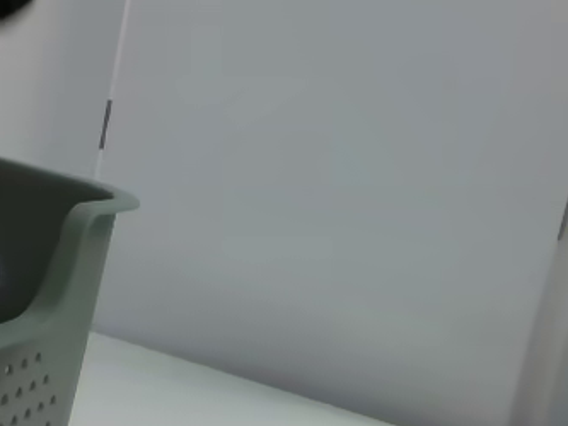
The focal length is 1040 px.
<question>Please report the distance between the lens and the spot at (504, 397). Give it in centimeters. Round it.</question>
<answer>approx. 85 centimeters</answer>
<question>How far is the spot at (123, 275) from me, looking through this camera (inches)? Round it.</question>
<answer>approx. 35 inches</answer>
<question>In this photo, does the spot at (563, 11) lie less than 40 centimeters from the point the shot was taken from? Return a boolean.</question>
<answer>false</answer>
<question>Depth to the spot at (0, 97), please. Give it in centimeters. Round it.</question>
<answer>approx. 75 centimeters</answer>
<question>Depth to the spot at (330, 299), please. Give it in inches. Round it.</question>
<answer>approx. 34 inches</answer>
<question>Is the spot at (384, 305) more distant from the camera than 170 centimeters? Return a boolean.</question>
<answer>false</answer>
